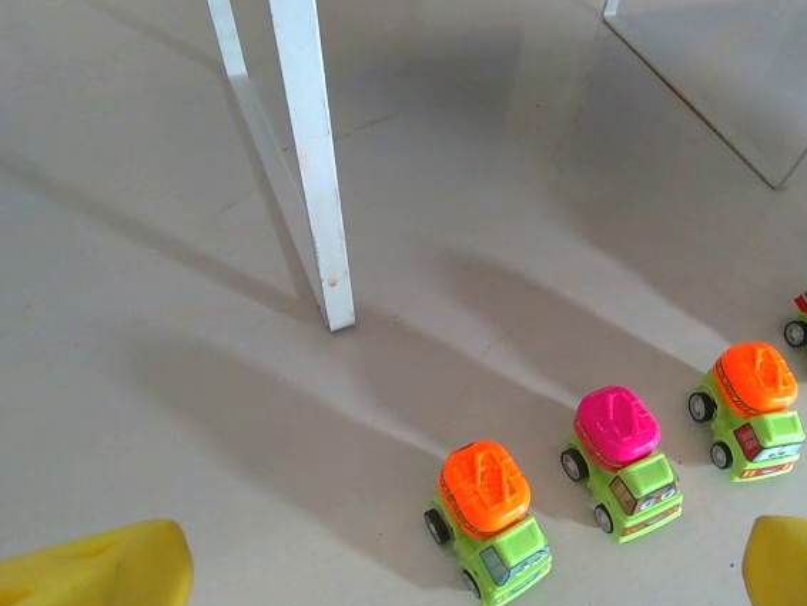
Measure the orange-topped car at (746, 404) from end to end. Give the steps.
Physical span ≈ 5.3 cm
Endpoints: (723, 355), (779, 473)
Span in pixels = √((779 − 723)² + (473 − 355)²) = 131 px
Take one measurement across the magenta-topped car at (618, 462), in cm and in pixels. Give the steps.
Physical span ≈ 5.4 cm
Endpoints: (586, 397), (652, 530)
Span in pixels = √((652 − 586)² + (530 − 397)²) = 148 px
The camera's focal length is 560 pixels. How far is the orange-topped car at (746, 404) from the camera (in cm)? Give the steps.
Depth = focal length × physical span / span in pixels = 560 × 5.3 / 131 = 22.7 cm
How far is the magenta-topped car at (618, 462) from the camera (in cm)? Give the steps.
Depth = focal length × physical span / span in pixels = 560 × 5.4 / 148 = 20.4 cm
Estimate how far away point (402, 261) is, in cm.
27.8
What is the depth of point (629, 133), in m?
0.357
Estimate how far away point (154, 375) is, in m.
0.230
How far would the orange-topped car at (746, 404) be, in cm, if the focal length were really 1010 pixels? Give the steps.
Depth = focal length × physical span / span in pixels = 1010 × 5.3 / 131 = 40.9 cm
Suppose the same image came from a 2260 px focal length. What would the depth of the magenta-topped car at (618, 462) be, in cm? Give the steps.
Depth = focal length × physical span / span in pixels = 2260 × 5.4 / 148 = 82.5 cm
